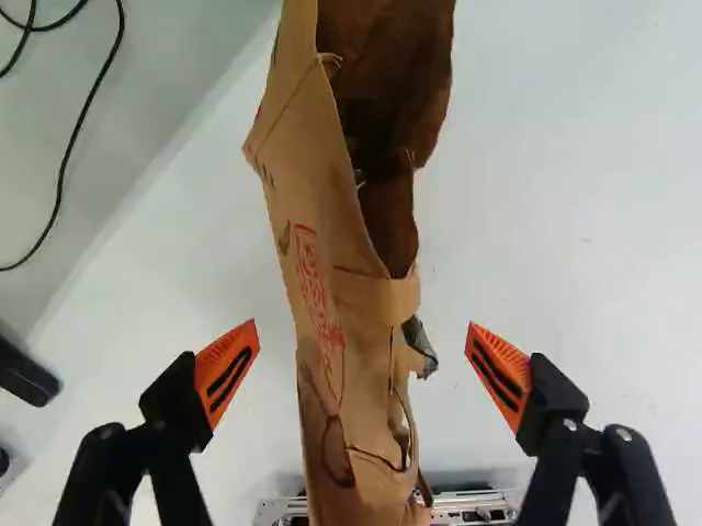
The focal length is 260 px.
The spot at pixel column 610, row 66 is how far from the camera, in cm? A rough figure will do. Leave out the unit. 33
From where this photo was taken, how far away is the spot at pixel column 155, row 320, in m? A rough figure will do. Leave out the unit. 0.47
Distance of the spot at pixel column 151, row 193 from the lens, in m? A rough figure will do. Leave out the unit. 0.40
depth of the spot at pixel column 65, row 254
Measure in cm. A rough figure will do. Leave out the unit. 44
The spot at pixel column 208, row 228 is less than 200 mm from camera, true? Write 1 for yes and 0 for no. 0
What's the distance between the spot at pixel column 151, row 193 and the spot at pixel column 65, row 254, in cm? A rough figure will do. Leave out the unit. 21
